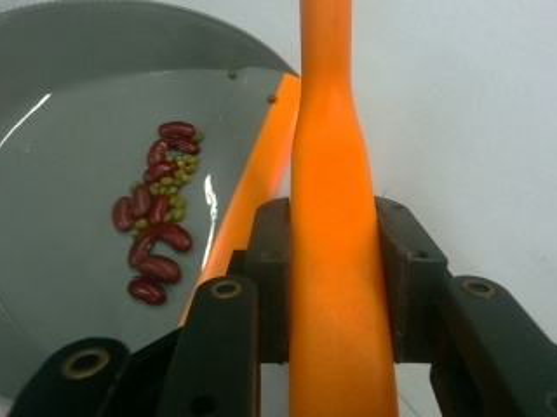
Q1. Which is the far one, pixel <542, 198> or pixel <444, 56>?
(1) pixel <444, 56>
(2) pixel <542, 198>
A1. (1)

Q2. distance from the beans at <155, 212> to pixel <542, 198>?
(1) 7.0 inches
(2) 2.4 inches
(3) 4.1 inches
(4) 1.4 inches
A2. (1)

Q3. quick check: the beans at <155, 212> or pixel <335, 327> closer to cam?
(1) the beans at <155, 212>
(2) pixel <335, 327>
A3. (2)

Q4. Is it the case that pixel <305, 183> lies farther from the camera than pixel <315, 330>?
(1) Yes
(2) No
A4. (1)

